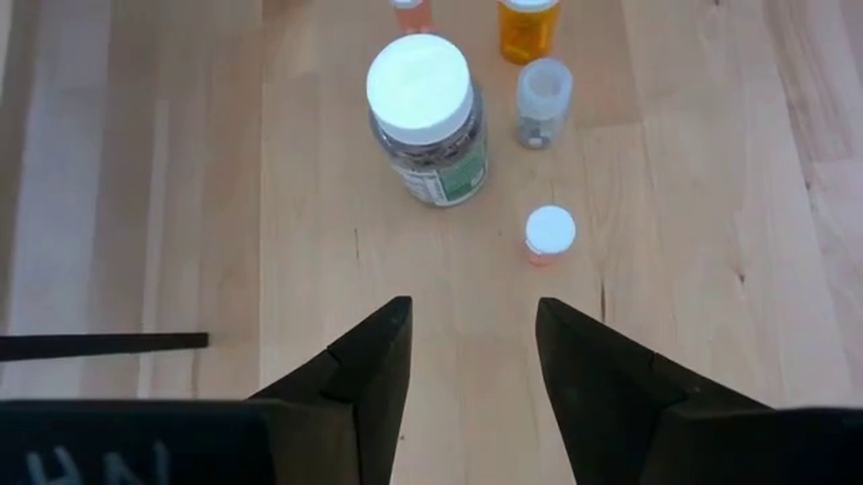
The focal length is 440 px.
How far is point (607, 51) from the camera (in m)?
0.32
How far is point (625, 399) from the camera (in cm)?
6.5
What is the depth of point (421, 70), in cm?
20.4
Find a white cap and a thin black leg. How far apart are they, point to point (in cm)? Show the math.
White cap: at (418, 81), depth ≈ 20.4 cm
Thin black leg: at (24, 348), depth ≈ 18.8 cm
Gap across the image ≈ 20.9 cm
Depth gap = 20.4 - 18.8 = 1.6 cm
Total distance = √(gap across the image² + depth gap²) = √(20.9² + 1.6²) = 21.0 cm
